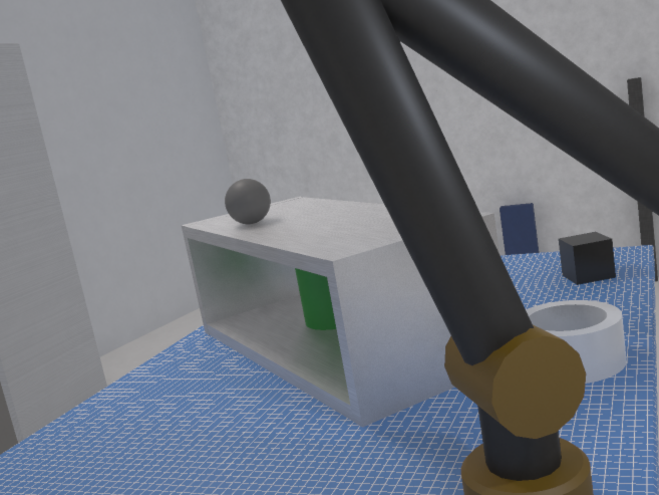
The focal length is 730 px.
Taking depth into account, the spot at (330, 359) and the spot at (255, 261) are 29.2cm apart.
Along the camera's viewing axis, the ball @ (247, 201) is 88.3cm out.
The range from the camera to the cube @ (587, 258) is 94.4cm.
